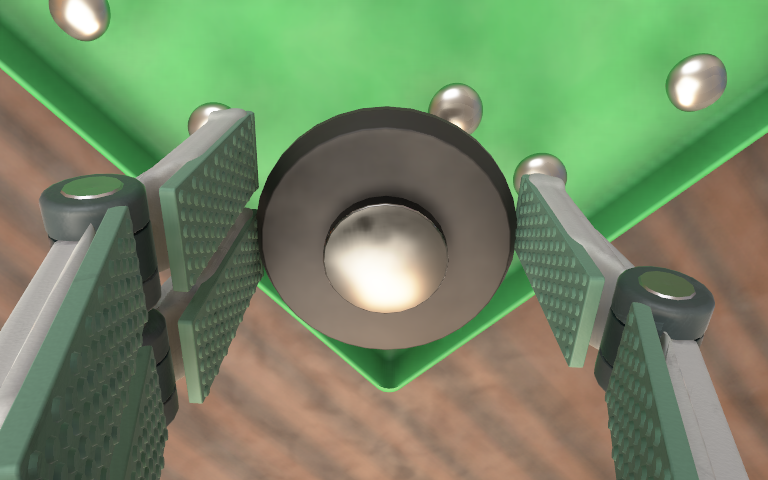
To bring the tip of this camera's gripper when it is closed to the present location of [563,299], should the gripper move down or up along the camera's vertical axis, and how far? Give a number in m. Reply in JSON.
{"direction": "down", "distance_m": 0.018}

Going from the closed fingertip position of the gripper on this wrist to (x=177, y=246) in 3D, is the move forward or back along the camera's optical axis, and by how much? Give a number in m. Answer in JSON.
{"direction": "back", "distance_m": 0.049}

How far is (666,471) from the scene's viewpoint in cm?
8.1

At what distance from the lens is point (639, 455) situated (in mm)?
97

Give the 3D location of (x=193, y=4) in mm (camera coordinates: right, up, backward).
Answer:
(-94, 117, -281)

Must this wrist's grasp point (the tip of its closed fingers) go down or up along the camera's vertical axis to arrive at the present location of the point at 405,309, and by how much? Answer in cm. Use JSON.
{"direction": "down", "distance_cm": 2.6}

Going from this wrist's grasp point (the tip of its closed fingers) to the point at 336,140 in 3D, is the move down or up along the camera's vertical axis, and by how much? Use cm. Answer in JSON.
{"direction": "up", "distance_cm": 2.7}

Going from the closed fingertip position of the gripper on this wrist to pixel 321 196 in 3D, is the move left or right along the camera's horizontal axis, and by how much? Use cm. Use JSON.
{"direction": "left", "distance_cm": 2.1}

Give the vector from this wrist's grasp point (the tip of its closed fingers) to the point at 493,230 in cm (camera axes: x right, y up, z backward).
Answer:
(3.5, 0.0, -0.9)

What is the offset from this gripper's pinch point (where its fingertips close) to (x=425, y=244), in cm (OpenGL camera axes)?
(1.2, -0.4, -0.1)

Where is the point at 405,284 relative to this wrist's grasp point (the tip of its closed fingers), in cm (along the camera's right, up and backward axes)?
(0.6, -1.7, -0.6)

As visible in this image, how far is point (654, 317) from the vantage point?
119 mm

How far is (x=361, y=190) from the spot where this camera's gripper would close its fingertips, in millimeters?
15

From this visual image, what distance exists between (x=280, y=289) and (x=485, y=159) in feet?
0.27

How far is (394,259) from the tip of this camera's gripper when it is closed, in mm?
10

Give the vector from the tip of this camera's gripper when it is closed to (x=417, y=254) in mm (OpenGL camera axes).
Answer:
(10, -8, -2)

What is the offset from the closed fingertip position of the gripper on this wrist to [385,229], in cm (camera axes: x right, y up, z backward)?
(0.0, 0.0, 0.1)

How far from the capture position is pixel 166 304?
143 millimetres

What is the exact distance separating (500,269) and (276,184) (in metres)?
0.08

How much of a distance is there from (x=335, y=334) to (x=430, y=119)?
83 millimetres
